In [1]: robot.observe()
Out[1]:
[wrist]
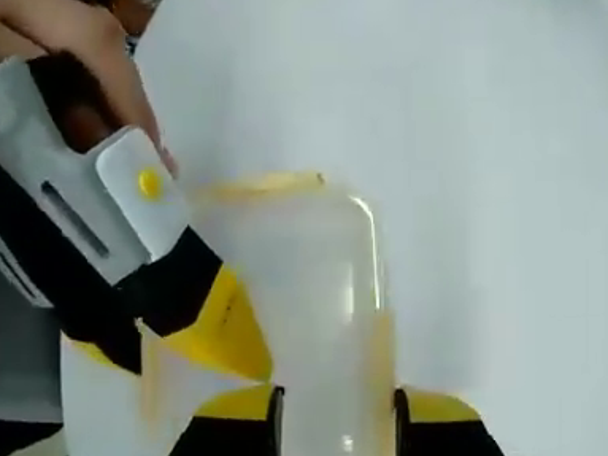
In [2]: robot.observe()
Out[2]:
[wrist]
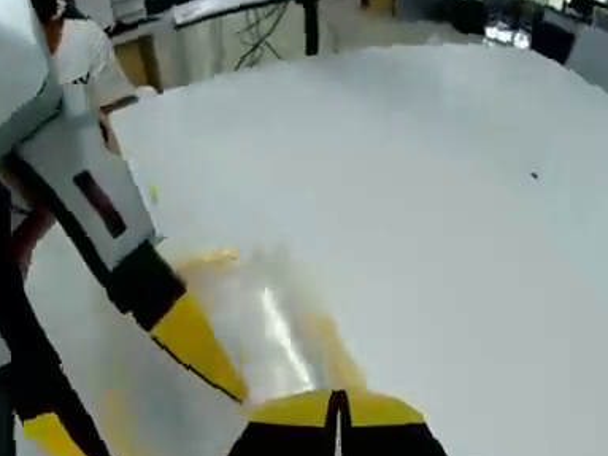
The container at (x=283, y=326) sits 23 cm from the camera.
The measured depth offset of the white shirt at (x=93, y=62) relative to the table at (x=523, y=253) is 41 cm.
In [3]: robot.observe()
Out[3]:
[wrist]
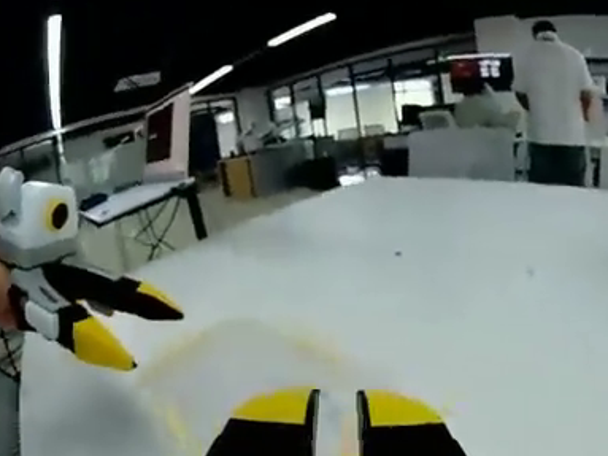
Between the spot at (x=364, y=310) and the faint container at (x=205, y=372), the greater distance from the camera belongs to the spot at (x=364, y=310).
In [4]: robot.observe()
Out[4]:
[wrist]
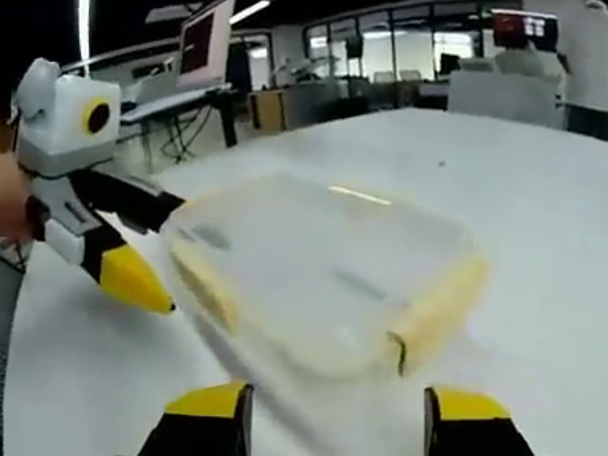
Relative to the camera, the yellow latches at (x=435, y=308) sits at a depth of 11 cm.
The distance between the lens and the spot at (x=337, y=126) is 89 cm.
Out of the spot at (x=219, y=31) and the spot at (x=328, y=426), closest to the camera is the spot at (x=328, y=426).
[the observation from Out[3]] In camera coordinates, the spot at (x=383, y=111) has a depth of 537 cm.
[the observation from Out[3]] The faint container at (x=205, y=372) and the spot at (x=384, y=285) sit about 25 cm from each other.
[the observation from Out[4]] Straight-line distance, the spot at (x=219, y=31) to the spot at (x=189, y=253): 79 cm.
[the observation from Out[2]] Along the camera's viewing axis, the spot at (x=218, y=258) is 28 cm out.
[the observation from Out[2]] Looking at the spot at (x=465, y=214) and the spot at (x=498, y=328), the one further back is the spot at (x=465, y=214).
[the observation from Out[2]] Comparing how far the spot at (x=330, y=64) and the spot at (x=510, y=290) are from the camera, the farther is the spot at (x=330, y=64).
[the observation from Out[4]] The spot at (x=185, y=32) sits 90 cm from the camera.
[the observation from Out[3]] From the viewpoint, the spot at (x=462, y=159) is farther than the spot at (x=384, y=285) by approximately 83 cm.
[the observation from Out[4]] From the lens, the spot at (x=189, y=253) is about 16 cm away.
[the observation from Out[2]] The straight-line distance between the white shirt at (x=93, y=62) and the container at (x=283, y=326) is 84 cm.
